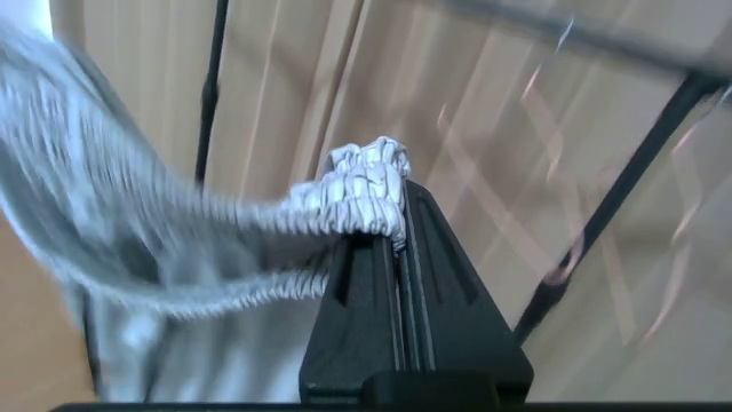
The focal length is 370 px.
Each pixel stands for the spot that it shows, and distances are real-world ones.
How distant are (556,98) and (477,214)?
263 millimetres

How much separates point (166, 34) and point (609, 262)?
1163 mm

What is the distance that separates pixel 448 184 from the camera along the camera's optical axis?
31.20 inches

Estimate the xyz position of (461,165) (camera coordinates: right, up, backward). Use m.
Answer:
(0.199, 0.089, -0.766)

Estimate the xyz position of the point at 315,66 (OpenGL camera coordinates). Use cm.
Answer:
(-11.0, 31.5, -82.7)

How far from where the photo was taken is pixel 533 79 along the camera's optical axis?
66.4cm

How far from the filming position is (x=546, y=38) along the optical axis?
2.056 ft

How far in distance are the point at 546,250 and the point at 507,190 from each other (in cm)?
14.4

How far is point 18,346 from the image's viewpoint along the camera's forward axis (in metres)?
0.956

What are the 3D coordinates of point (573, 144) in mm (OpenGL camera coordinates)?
(375, 115, -667)

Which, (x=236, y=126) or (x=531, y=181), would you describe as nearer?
(x=531, y=181)

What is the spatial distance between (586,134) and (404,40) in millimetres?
378

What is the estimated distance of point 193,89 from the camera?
100.3 cm

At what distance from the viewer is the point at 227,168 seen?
42.40 inches

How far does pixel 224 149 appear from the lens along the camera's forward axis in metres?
1.050

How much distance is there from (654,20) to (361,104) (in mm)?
513

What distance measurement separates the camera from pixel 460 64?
70.0cm

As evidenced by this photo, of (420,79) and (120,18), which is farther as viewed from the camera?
(120,18)

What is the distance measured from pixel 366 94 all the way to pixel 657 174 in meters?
0.557

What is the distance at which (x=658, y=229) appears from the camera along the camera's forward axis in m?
0.666
